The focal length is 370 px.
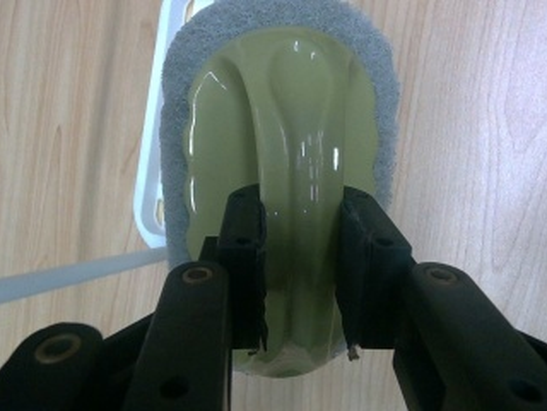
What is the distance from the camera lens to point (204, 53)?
0.382 feet

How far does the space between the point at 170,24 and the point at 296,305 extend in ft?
0.682

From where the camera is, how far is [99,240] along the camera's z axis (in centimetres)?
25.2

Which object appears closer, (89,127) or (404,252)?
(404,252)

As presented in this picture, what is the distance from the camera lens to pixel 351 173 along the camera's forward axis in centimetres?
11.4

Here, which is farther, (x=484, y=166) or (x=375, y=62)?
(x=484, y=166)

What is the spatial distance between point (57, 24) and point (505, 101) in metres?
0.287

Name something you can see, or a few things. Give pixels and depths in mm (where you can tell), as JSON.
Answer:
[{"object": "olive-green scrubber", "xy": [286, 129], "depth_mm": 95}, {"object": "small white dish", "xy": [154, 172]}]

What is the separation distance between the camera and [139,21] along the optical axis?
239 mm

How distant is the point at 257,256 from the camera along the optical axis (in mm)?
77

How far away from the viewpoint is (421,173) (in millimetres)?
198

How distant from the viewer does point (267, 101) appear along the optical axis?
0.311ft

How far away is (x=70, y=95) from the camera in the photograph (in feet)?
0.831

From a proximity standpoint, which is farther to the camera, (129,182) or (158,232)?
(129,182)

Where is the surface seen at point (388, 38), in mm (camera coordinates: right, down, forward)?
(62, -90, 201)

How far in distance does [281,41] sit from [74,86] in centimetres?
21.2

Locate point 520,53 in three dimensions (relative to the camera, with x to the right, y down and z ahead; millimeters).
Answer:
(122, -75, 185)
